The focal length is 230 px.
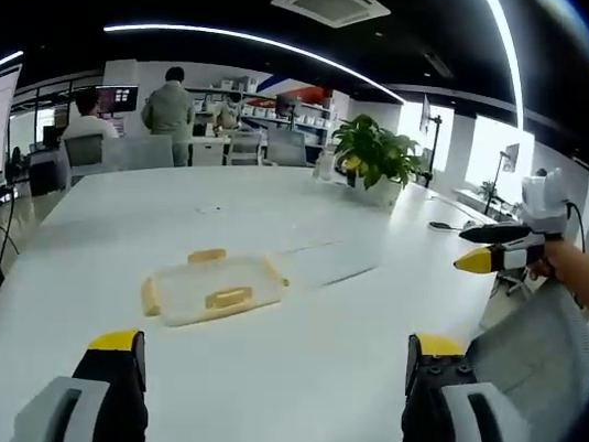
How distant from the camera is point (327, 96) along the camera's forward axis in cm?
620.9

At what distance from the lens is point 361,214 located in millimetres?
733

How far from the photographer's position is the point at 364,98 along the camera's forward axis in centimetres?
632.4

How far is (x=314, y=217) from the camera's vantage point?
0.64 meters

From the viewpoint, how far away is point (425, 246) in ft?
1.90

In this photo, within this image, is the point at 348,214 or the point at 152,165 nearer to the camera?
the point at 348,214

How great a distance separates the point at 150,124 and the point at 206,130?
2167 mm

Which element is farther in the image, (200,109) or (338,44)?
(200,109)

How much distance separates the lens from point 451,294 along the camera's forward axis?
36.5 cm

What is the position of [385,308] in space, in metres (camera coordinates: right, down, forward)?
(0.141, 0.130, 0.318)

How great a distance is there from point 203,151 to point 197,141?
0.576ft

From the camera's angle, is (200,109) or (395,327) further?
(200,109)

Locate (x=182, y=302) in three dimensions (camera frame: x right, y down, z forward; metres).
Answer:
(-0.142, 0.104, 0.259)

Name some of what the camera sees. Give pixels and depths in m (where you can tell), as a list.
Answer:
- potted plant (374, 164): 0.788 m
- large white table (260, 385): 0.180 m
- clear plastic food container (214, 290)

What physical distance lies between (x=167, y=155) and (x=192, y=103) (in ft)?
4.87

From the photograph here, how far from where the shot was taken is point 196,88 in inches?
172.93

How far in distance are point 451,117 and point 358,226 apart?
5.62m

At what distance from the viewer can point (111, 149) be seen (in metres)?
1.03
